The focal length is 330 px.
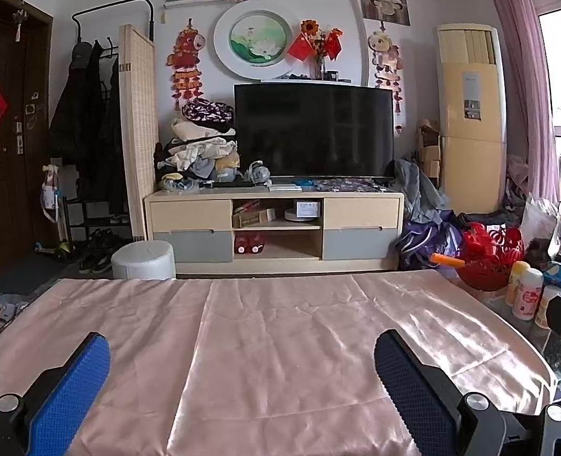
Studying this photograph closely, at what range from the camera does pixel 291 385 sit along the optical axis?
1.385ft

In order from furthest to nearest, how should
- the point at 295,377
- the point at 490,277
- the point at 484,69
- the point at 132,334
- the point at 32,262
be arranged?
the point at 32,262
the point at 484,69
the point at 490,277
the point at 132,334
the point at 295,377

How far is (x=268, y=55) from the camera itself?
205.5 centimetres

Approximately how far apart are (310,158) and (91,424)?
6.482 feet

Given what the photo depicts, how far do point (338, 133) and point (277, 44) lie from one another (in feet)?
2.518

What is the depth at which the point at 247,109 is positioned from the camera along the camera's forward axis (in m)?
1.997

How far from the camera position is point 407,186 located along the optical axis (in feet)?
6.363

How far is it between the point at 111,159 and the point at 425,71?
2.363m

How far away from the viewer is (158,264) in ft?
4.581

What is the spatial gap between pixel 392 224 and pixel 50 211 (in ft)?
7.514

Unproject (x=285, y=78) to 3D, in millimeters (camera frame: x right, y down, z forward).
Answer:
(56, -1032, 2095)

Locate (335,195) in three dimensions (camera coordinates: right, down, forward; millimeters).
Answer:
(303, -180, 1770)

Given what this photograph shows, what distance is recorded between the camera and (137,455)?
283mm

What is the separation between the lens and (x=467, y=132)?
1.836 meters

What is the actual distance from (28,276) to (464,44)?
128.58 inches

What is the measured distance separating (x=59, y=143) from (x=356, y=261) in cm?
213.6

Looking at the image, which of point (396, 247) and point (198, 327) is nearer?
point (198, 327)

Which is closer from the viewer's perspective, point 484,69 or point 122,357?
point 122,357

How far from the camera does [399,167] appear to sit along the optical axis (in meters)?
2.065

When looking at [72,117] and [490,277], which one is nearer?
[490,277]

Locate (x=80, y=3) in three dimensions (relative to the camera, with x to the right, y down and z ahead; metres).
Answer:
(-1.509, -1.834, 1.766)

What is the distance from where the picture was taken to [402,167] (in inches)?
80.24

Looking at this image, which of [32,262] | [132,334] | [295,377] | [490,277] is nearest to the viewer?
[295,377]
